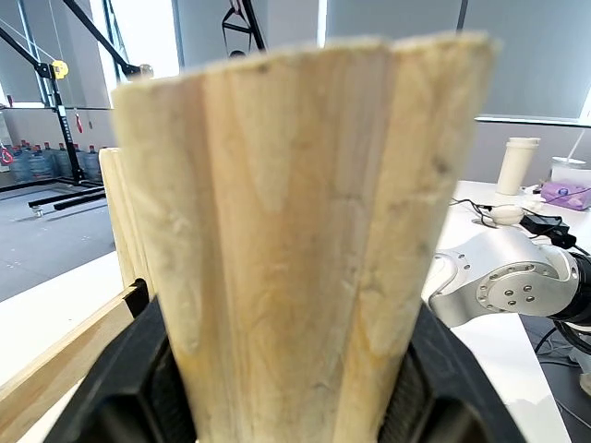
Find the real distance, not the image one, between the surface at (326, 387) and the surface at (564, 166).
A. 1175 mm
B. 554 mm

A. 1175 mm

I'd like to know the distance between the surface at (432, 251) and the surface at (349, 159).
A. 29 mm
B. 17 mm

A. 29 mm

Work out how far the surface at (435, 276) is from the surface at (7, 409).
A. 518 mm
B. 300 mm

B. 300 mm

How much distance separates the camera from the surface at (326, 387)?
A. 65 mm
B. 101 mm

A. 65 mm

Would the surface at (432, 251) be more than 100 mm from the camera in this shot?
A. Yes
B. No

B. No

